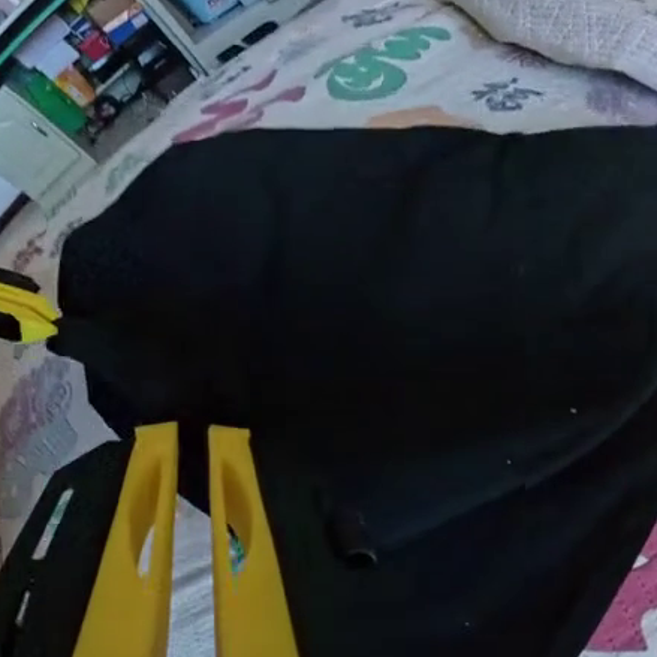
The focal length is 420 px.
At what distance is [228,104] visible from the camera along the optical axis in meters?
0.528

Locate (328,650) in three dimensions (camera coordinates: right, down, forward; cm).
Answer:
(0.3, 5.0, 5.5)

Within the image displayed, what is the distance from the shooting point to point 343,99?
1.356 feet

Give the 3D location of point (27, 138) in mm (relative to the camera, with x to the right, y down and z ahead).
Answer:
(-1283, -990, 1569)

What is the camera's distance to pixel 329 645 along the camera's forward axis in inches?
2.21

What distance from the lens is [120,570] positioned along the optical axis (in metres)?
0.059

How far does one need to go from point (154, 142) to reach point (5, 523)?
1.806 feet

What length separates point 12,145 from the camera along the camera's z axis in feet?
5.085

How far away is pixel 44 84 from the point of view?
63.04 inches

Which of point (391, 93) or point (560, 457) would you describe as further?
point (391, 93)

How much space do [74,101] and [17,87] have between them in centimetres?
31.2

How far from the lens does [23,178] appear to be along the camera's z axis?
1681 millimetres

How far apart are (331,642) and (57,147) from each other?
7.389 feet

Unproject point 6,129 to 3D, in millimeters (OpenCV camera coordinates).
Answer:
(-1345, -1031, 1488)

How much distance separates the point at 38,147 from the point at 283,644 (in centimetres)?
224.9

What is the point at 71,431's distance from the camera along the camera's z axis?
316 mm

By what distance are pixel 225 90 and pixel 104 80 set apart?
1841mm

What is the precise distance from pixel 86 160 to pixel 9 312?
2016mm

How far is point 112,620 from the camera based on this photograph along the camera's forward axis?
1.97 inches
